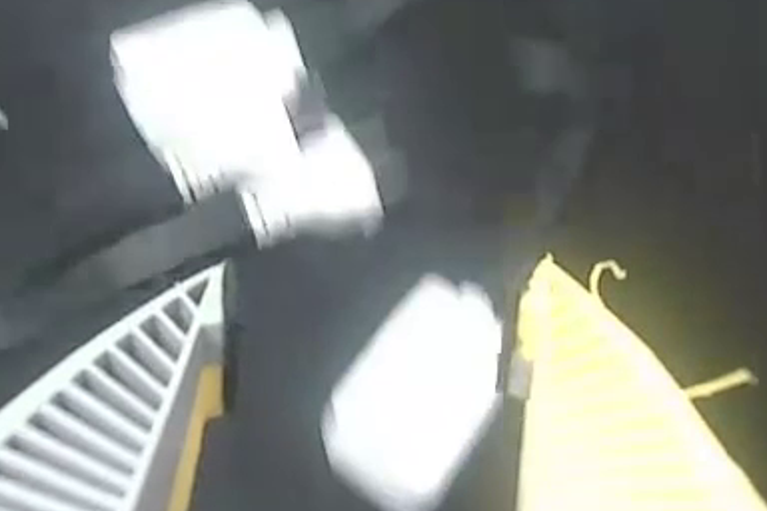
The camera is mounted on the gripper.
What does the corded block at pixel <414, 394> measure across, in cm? around 3.8 centimeters
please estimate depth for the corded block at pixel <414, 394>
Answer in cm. around 24.3 centimeters
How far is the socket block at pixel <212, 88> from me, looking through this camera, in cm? around 29.4 centimeters
